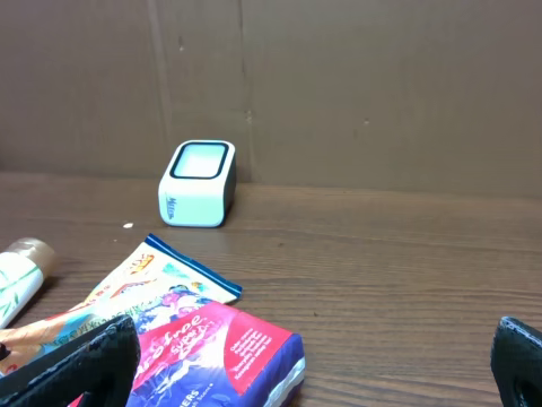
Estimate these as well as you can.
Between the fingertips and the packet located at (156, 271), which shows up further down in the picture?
the fingertips

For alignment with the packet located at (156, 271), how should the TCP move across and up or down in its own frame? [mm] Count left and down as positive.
152, 135

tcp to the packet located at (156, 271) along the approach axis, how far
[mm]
218

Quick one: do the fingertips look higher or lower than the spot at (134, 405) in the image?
higher

